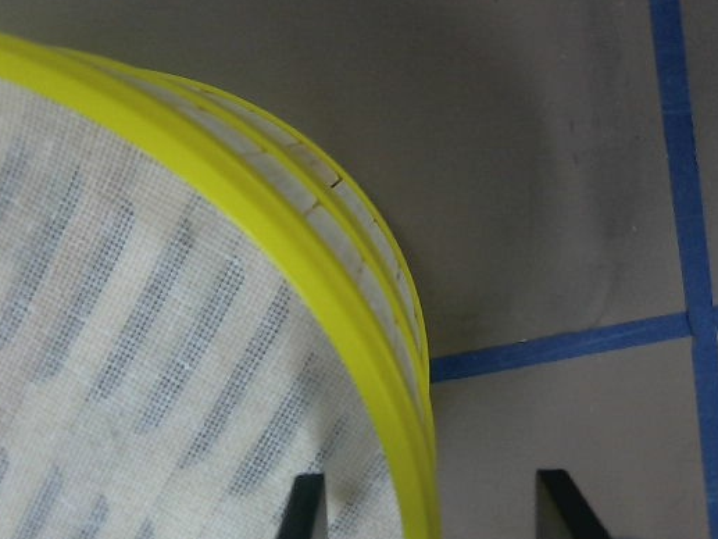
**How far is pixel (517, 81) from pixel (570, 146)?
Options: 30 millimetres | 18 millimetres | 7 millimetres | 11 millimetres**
30 millimetres

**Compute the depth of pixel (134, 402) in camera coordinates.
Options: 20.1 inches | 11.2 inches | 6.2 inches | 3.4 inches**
6.2 inches

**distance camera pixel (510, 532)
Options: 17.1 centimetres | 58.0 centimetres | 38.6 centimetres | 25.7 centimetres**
25.7 centimetres

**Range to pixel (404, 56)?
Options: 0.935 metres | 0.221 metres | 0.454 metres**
0.221 metres

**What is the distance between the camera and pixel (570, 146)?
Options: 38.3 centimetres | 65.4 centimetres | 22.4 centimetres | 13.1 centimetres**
22.4 centimetres

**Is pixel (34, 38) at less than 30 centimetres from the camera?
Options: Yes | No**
Yes

